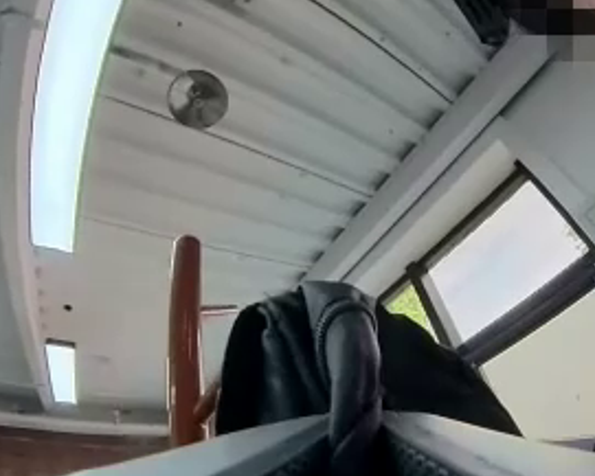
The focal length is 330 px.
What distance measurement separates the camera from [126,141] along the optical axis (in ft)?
5.013

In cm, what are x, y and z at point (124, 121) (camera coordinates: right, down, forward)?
(-80.7, -53.1, 145.7)

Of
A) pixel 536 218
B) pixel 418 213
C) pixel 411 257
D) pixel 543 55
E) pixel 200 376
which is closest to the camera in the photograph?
pixel 200 376

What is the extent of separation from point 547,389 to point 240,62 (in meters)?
2.068

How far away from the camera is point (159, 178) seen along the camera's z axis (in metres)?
1.714

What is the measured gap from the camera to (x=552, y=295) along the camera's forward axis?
50.55 inches

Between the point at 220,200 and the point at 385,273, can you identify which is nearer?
the point at 220,200

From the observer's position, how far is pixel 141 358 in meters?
3.043

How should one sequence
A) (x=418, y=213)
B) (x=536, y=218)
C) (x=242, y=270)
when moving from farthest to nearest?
(x=242, y=270) → (x=418, y=213) → (x=536, y=218)

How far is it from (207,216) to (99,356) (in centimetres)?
205.4

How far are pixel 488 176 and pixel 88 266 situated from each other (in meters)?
2.531

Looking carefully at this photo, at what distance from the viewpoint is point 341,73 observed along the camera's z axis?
145.8 centimetres

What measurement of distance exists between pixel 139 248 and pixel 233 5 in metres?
1.478

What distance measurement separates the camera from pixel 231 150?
166.8cm

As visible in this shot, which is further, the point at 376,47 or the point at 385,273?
the point at 385,273

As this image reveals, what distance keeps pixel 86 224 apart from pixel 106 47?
1222 mm

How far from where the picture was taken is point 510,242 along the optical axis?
1620 mm

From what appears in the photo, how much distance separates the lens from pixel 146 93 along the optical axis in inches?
54.60

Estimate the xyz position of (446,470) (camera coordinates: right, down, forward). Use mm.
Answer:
(33, 55, 62)

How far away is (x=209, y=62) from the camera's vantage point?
1348 mm

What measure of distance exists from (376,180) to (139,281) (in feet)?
5.691

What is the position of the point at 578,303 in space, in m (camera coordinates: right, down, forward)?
(1.286, 0.303, 1.175)

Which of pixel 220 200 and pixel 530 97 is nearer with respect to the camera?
pixel 530 97
